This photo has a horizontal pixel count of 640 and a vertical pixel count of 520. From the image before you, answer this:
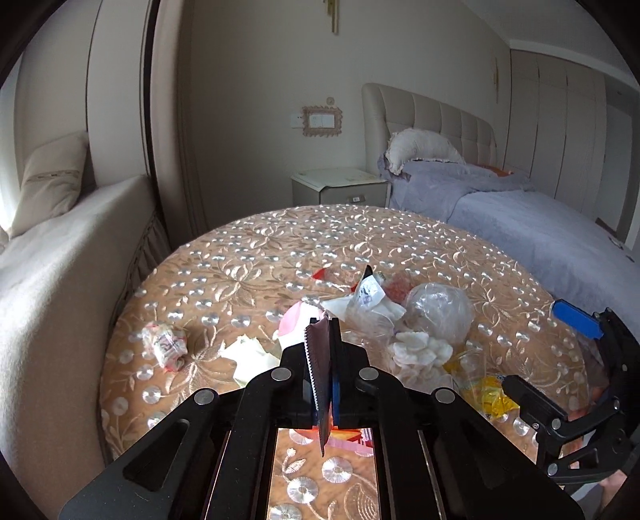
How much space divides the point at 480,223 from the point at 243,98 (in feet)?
4.39

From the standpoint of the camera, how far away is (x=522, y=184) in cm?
158.3

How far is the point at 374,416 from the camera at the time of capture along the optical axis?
0.07 metres

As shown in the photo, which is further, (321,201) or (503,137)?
(503,137)

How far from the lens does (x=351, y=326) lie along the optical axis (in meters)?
0.24

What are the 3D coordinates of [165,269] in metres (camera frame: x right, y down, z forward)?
(-0.284, 0.002, 0.384)

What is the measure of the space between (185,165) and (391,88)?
141.4cm

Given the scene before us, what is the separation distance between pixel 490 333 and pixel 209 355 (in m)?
0.36

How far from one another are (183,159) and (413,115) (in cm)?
153.6

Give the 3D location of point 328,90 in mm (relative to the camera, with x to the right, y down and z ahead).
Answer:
(42, -1086, 1225)

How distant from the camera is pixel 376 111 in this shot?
1.31 metres

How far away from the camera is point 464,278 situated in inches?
14.87

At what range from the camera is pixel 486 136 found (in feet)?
6.34

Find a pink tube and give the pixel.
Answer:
(318, 360)

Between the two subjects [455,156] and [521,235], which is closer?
[521,235]

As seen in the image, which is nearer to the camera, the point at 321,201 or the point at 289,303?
the point at 289,303

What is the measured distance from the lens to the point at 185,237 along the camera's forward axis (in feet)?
2.72

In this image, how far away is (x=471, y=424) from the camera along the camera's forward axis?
0.05 metres

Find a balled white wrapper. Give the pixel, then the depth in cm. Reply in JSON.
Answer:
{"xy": [166, 344], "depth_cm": 21.4}
